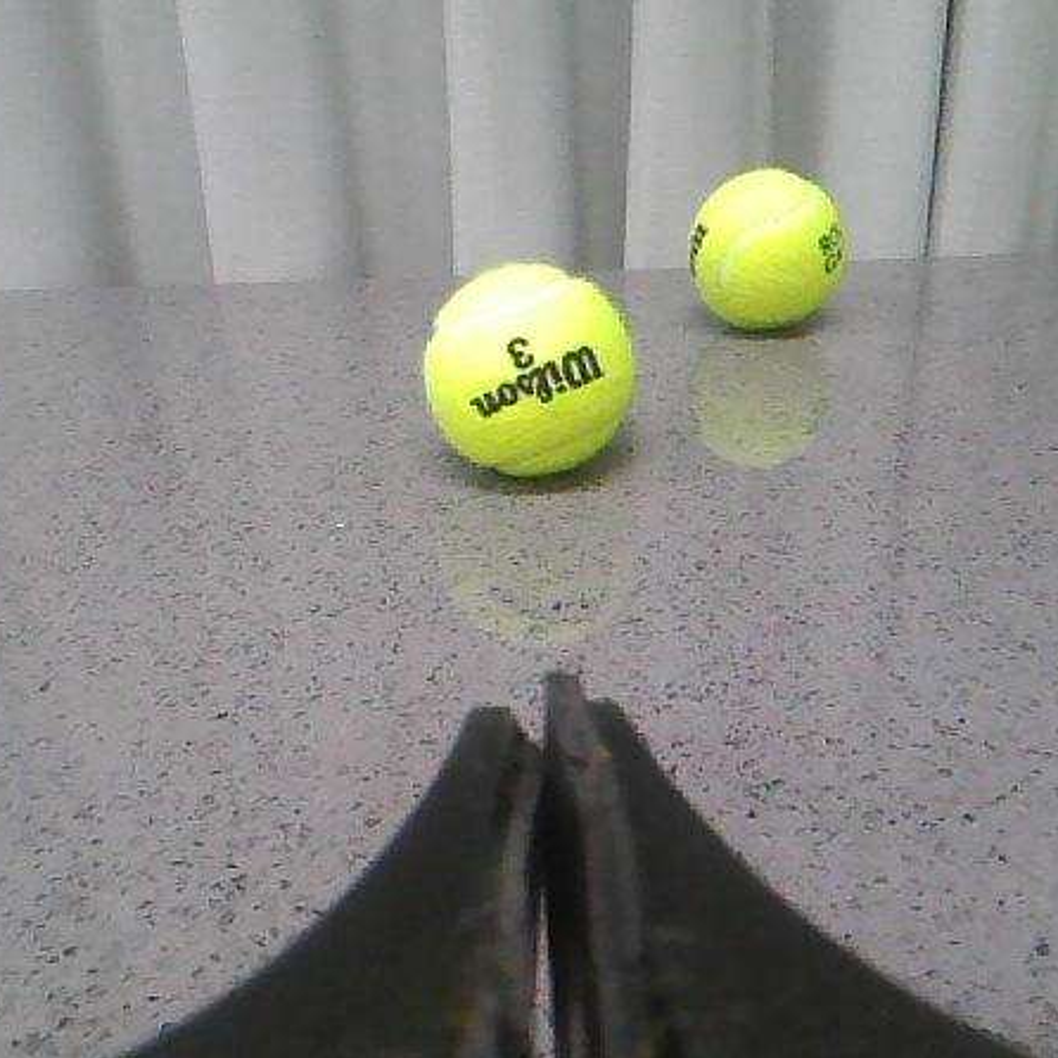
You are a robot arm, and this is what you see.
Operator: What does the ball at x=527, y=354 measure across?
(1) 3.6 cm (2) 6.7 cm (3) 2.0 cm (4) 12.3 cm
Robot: (2) 6.7 cm
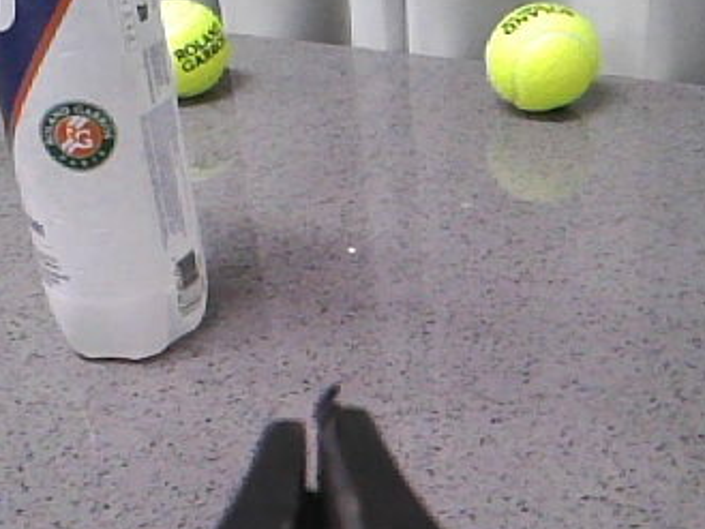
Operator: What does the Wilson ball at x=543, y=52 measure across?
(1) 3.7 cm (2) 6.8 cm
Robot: (2) 6.8 cm
